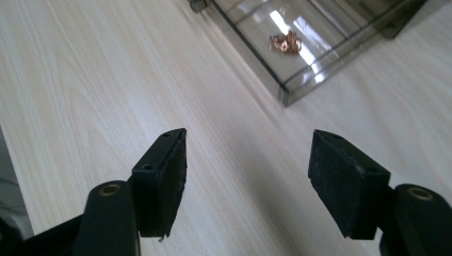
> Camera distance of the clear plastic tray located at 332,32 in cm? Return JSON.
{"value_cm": 16.9}
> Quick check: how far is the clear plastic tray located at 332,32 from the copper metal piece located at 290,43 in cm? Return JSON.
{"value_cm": 3.1}
